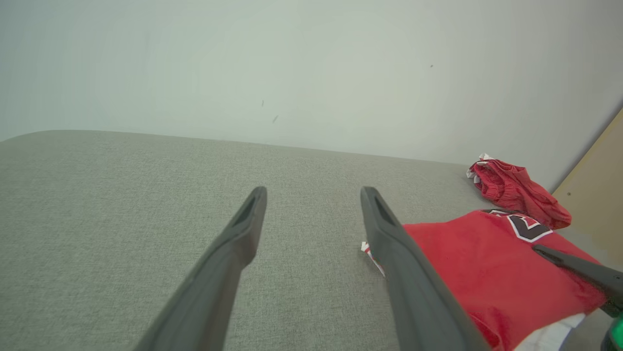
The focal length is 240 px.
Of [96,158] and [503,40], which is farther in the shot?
[503,40]

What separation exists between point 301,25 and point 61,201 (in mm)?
481

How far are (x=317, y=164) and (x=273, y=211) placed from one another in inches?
5.91

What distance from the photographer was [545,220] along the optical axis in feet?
1.291

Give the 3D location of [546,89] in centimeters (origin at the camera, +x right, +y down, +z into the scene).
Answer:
(73.5, -30.6, 70.4)

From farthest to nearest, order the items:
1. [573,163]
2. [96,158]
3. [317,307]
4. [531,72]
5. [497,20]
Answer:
[573,163] > [531,72] > [497,20] > [96,158] > [317,307]

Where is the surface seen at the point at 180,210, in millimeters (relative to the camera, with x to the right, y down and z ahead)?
(-150, 26, 263)

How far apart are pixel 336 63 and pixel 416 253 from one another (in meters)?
0.546

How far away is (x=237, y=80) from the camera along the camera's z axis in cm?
49.6

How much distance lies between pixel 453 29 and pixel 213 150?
2.003ft

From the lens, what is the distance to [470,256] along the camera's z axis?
25.3cm

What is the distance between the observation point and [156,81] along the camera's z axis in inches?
17.97

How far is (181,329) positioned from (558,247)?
36.8 centimetres

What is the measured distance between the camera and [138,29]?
403 millimetres

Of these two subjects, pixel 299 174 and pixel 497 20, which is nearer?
pixel 299 174

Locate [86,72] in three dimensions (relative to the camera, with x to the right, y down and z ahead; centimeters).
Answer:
(-42.5, -21.4, 41.5)

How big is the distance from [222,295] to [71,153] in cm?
40.4

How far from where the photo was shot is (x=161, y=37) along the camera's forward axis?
420mm

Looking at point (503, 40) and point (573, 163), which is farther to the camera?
point (573, 163)

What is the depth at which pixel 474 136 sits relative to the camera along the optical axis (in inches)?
29.18

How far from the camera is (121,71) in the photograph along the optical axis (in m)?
0.432

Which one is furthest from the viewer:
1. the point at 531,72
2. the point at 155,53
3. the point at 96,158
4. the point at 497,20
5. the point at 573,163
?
the point at 573,163

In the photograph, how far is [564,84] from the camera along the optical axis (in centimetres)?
70.8
